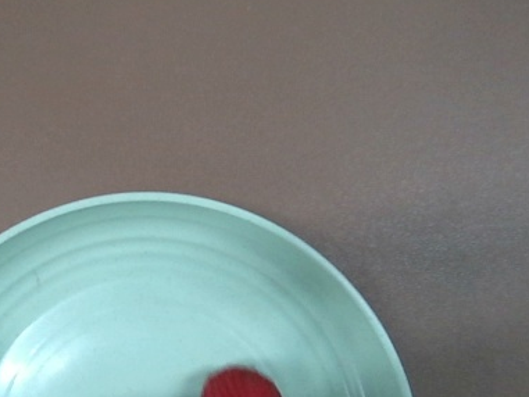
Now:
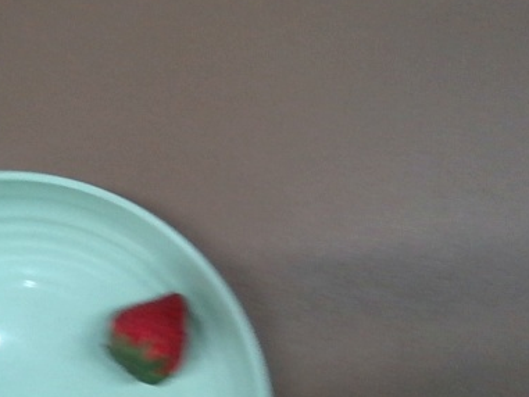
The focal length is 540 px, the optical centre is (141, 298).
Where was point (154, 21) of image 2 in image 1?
[242, 24]
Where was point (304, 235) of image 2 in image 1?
[416, 228]
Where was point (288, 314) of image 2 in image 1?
[405, 310]
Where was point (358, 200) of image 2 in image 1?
[469, 187]
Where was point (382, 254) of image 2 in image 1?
[499, 240]
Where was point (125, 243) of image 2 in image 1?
[239, 253]
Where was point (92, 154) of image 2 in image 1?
[191, 166]
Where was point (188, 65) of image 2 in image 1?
[280, 66]
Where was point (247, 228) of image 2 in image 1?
[356, 226]
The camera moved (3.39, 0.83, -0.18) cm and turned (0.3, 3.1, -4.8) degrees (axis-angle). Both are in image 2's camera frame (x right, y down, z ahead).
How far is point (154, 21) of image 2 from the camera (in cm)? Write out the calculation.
In image 1: (242, 24)
Lens distortion: small
Corrected for the turn = (242, 24) rotated by (-0.3, -3.1, 4.8) degrees = (234, 38)
Parallax in x = 234 - 154 = 80 px
Pixels from centre = 234 - 141 = 93 px
Depth = (focal length · move right - pixels from centre · move ahead) / parallax = (540 · 3.39 - 93 · (-0.18)) / 80 = (1830.6 - (-16.74)) / 80 = 1847.34 / 80 = 23.1 cm
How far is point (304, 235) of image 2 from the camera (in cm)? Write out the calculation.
In image 1: (416, 228)
Lens distortion: small
Corrected for the turn = (416, 228) rotated by (-0.3, -3.1, 4.8) degrees = (385, 254)
Parallax in x = 385 - 304 = 81 px
Pixels from centre = 385 - 141 = 244 px
Depth = (focal length · move right - pixels from centre · move ahead) / parallax = (540 · 3.39 - 244 · (-0.18)) / 81 = (1830.6 - (-43.92)) / 81 = 1874.52 / 81 = 23.1 cm
